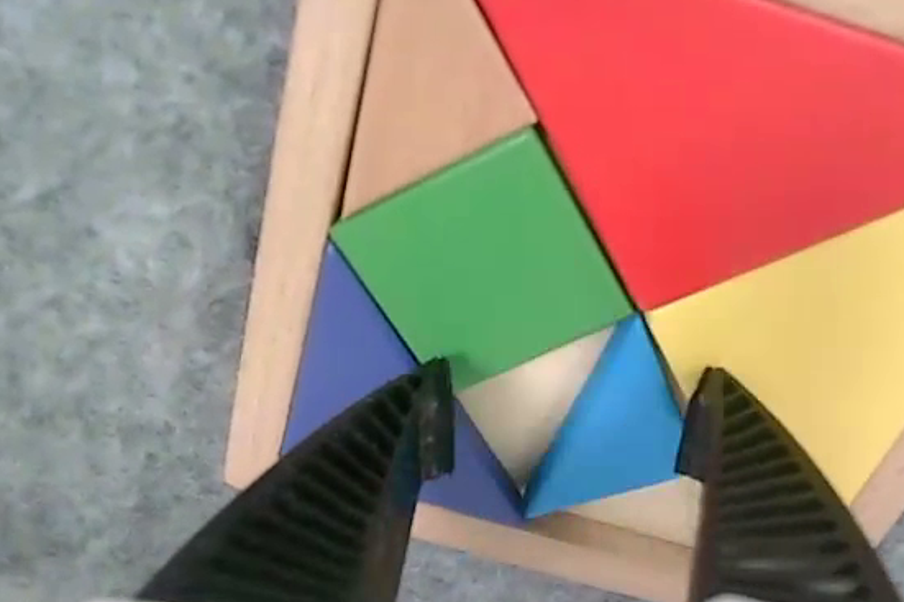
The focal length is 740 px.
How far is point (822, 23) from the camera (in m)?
0.105
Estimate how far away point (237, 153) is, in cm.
12.6
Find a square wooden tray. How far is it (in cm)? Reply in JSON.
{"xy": [299, 202], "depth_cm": 12.5}
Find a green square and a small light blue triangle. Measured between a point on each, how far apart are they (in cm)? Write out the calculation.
Green square: pixel (479, 261), depth: about 12.4 cm
Small light blue triangle: pixel (619, 425), depth: about 13.8 cm
Gap in the image plane: about 4.0 cm
Depth gap = 13.8 - 12.4 = 1.4 cm
Straight-line distance = sqrt(gap in the image plane^2 + depth gap^2) = sqrt(4.0^2 + 1.4^2) = 4.2 cm
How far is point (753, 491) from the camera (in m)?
0.095
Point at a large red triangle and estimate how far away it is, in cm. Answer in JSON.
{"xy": [709, 89], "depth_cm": 11.0}
